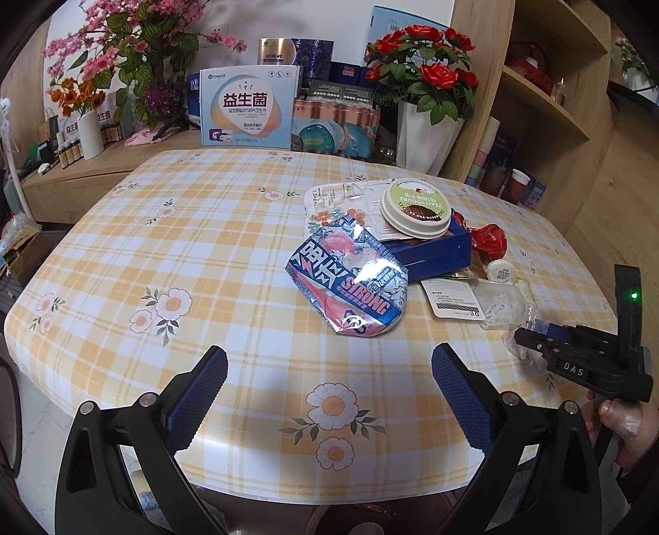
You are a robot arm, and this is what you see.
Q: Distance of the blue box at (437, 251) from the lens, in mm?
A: 241
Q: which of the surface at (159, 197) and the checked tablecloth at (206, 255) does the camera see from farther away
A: surface at (159, 197)
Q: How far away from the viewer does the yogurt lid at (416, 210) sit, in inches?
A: 10.3
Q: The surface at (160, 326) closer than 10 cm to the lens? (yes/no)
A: No.
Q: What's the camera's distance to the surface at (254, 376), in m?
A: 0.181
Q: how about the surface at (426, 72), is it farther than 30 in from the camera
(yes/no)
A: No.
